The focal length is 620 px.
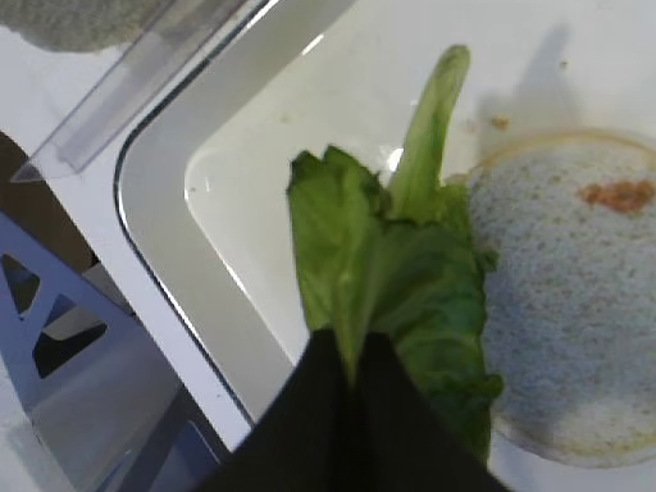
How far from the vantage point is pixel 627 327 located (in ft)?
0.548

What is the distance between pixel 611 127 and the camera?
0.169 m

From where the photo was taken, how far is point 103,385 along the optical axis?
20.80 inches

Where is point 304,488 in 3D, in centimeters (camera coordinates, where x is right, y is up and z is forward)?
(-0.3, -2.7, 7.1)

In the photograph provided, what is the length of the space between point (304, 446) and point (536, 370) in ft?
0.384

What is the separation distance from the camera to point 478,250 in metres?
0.178

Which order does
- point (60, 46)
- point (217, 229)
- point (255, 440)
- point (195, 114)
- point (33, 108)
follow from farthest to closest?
point (33, 108) > point (217, 229) > point (195, 114) > point (60, 46) > point (255, 440)

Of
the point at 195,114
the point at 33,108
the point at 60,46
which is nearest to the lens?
the point at 60,46

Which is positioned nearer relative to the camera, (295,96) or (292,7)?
(292,7)

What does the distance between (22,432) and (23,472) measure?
3.4cm

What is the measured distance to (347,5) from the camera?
0.190m

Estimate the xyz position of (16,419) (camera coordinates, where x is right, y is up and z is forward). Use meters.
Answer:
(-0.235, -0.130, 0.494)

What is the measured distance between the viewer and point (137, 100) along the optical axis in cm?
22.1

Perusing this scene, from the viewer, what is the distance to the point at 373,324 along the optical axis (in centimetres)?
11.3

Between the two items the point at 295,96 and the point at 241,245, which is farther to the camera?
the point at 241,245

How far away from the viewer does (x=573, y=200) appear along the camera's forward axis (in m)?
0.165

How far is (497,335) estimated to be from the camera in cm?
18.2

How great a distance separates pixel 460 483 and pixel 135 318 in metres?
0.527

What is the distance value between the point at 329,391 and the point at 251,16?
0.422 ft

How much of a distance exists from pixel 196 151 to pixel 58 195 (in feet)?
0.239

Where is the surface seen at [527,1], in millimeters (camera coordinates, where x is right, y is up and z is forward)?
(56, 68, 170)

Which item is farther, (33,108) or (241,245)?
(33,108)

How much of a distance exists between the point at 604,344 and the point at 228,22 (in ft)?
0.495
